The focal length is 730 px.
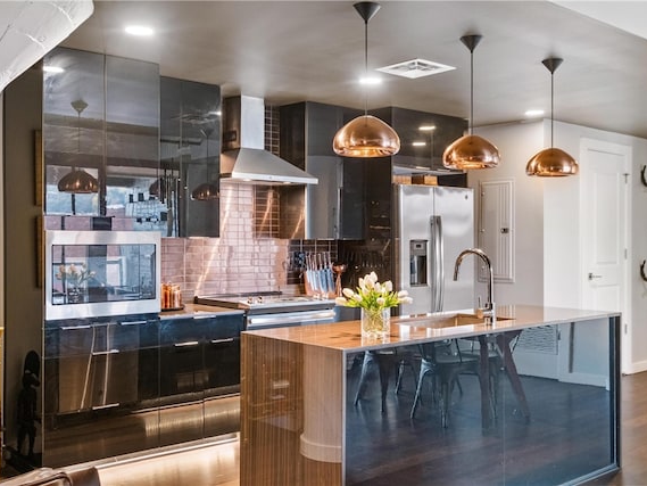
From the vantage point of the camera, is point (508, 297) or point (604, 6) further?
point (508, 297)

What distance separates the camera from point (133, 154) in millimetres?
4554

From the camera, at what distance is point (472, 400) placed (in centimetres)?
368

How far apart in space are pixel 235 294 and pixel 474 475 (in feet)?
8.73

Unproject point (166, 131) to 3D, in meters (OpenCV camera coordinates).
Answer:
(-1.05, -0.75, 4.89)

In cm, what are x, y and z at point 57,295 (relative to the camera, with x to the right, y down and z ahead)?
(-152, 30, 416)

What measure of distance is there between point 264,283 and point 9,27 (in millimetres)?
3659

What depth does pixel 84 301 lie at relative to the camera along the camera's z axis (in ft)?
14.0

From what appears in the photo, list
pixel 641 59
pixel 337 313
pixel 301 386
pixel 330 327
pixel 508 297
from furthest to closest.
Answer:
pixel 508 297 > pixel 337 313 > pixel 641 59 > pixel 330 327 > pixel 301 386

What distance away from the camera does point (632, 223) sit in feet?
25.2

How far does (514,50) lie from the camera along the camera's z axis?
4.23 m

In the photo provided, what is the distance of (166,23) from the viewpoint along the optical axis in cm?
372

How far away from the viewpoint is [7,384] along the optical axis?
4266 mm

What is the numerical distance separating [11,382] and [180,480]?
1140mm

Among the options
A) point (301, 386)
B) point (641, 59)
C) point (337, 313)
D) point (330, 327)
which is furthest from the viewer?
point (337, 313)

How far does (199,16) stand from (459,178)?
382cm

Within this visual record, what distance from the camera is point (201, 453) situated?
4725 millimetres

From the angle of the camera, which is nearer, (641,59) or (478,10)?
(478,10)

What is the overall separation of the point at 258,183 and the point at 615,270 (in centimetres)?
393

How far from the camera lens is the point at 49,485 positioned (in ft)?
5.30

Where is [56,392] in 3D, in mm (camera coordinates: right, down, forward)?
(-1527, 851, 4168)

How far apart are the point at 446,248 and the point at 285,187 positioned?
4.94 feet

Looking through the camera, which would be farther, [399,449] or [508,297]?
[508,297]
